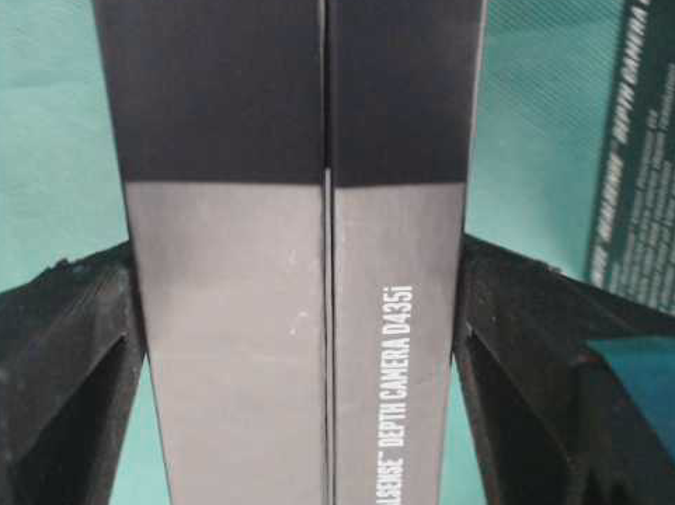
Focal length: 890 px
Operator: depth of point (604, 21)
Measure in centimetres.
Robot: Approx. 24.3 centimetres.
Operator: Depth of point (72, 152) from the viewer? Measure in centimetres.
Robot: Approx. 24.0 centimetres.
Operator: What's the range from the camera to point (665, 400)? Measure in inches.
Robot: Approx. 3.7 inches.
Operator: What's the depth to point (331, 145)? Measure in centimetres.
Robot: Approx. 13.7 centimetres.
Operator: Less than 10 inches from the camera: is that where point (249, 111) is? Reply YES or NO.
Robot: YES.
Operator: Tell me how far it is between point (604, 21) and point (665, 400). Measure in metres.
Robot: Approx. 0.172 metres.
